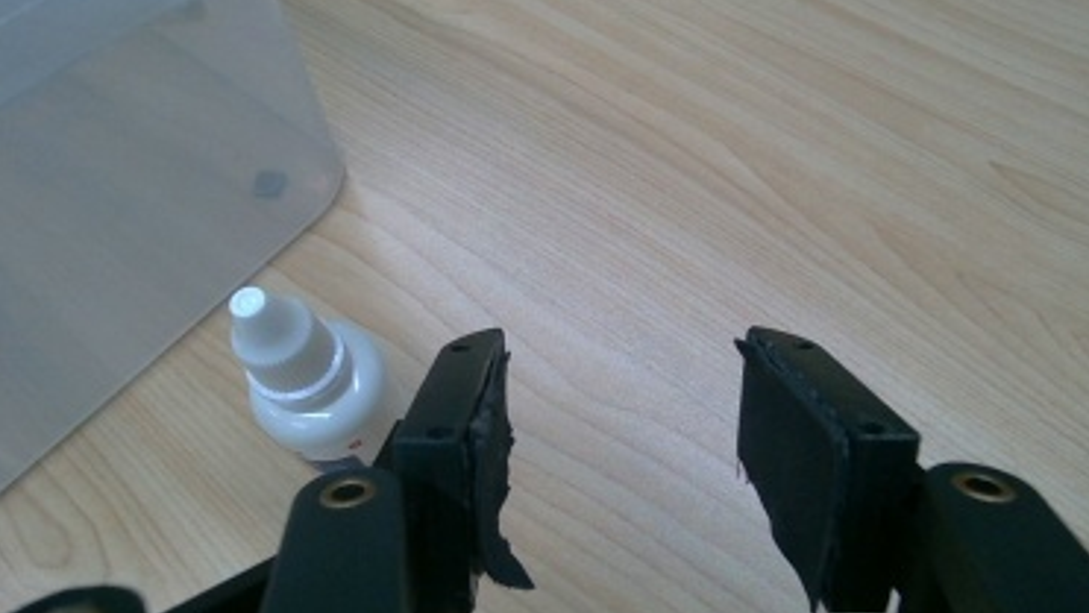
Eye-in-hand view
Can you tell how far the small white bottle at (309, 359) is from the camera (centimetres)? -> 12.4 centimetres.
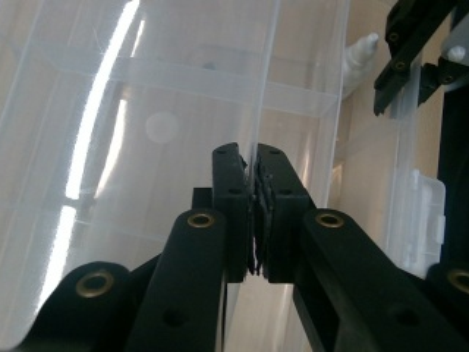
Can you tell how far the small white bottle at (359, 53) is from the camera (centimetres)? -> 24.4 centimetres.
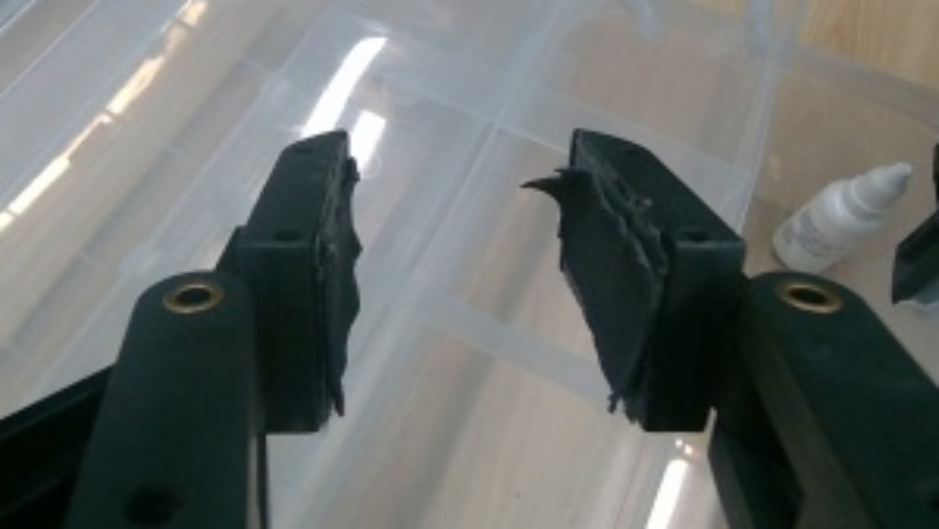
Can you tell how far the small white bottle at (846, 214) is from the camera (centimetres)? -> 31.5 centimetres.
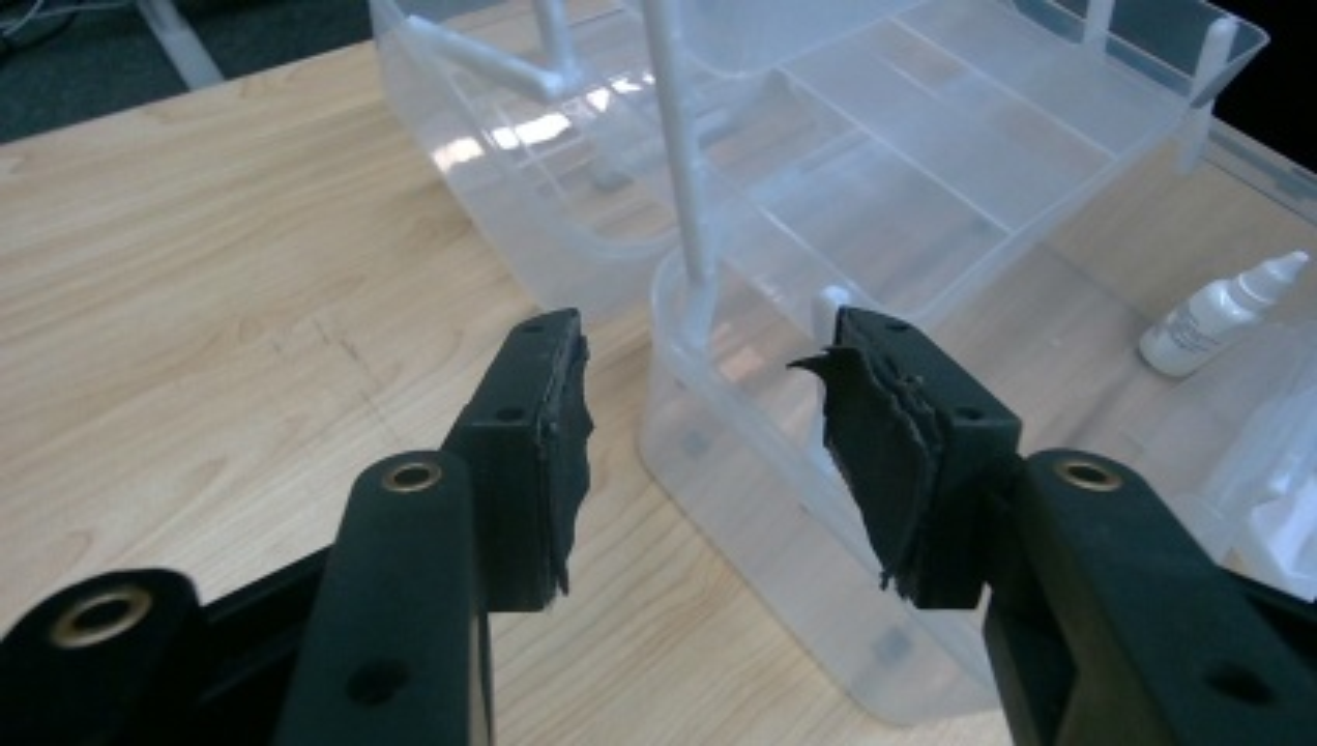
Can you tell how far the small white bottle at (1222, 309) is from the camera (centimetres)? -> 33.6 centimetres.
